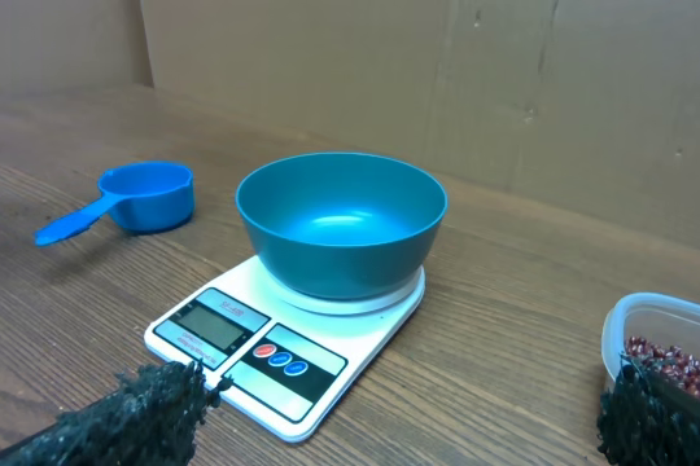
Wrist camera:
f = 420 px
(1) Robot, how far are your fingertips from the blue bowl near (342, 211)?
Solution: 13.2 inches
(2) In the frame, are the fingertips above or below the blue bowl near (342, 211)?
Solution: below
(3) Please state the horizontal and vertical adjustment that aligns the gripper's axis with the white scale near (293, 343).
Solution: left 3.4 inches; down 5.1 inches
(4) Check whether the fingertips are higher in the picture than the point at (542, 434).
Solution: yes
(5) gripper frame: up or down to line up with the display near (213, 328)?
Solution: down
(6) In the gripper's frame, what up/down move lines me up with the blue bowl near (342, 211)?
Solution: down 3.4 inches
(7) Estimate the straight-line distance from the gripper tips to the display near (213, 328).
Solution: 10.4 inches
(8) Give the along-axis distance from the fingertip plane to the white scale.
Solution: 6.7 inches
